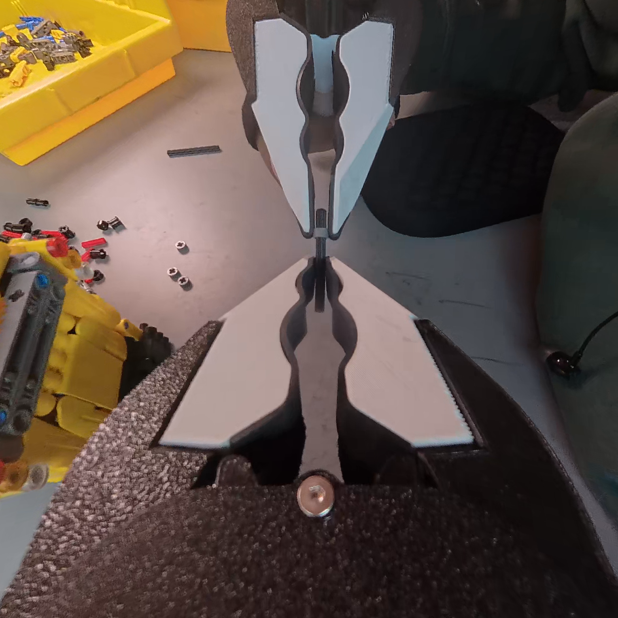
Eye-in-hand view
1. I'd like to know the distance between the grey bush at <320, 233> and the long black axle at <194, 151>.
The vector from the grey bush at <320, 233> to the long black axle at <194, 151> has a length of 21.7 cm.
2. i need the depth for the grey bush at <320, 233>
Along the camera's viewing axis, the grey bush at <320, 233> is 14.3 cm out.
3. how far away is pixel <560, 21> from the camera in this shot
The distance from the camera to pixel <560, 21> comes out to 22.3 cm.
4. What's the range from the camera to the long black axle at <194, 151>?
The estimated depth of the long black axle at <194, 151> from the camera is 29.2 cm.
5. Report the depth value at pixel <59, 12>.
Pixel <59, 12> has a depth from the camera of 39.2 cm.
